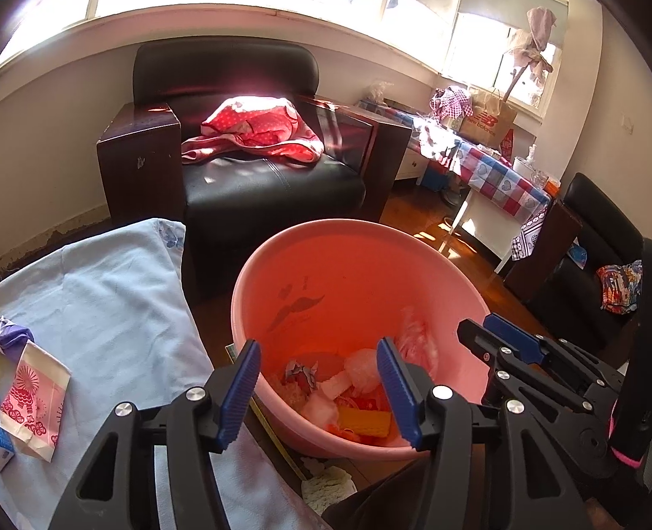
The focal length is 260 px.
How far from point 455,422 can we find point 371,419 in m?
0.262

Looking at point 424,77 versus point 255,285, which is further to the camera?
point 424,77

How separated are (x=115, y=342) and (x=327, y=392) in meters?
0.262

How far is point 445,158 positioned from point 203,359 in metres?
1.418

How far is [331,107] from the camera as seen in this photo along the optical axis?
80.0cm

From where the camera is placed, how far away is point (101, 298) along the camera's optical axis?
174 millimetres

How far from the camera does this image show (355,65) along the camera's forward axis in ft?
4.048

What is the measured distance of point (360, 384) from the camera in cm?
32.5

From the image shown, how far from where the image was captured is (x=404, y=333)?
0.297 metres

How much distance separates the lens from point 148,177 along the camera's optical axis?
0.411 meters

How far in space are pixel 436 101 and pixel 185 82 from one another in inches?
53.73

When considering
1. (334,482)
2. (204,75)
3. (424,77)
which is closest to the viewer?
(334,482)

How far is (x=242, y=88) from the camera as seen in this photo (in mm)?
814

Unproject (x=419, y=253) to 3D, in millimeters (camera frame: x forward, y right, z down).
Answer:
(263, 99, -13)

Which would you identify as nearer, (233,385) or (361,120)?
(233,385)

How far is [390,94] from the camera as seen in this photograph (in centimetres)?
154.5

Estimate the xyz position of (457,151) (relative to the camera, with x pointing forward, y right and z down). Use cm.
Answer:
(113.5, 68.2, -59.5)

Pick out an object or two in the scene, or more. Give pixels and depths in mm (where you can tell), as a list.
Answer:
- basin [449,278]: 246 mm
- pink printed packet [33,395]
